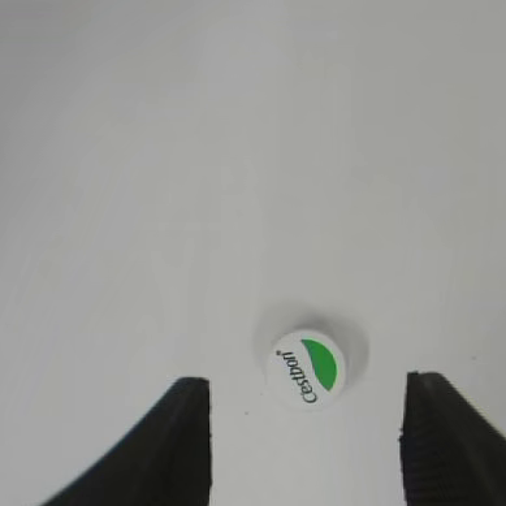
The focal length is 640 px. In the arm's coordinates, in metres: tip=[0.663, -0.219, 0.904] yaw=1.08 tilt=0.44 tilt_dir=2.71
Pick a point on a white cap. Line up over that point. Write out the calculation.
White cap: pixel (305, 363)
Going straight down, the gripper lands at: (312, 365)
Offset right in the image ~ -0.003 m
Offset up in the image ~ 0.001 m
Image right, in the arm's axes = (cos(yaw), sin(yaw)) = (cos(1.08), sin(1.08)) = (0.471, 0.882)
Image up, in the arm's axes = (-sin(yaw), cos(yaw)) = (-0.882, 0.471)
Move = offset right * image right + offset up * image up = -0.003 * (0.471, 0.882) + 0.001 * (-0.882, 0.471) = (-0.002, -0.002) m
Target = tip + move = (0.663, -0.219) + (-0.002, -0.002) = (0.661, -0.221) m
Distance to move = sqrt((-0.002)**2 + (-0.002)**2) = 0.003 m
Lined up before the move (within 0.02 m)? 0.003 < 0.02, so yes
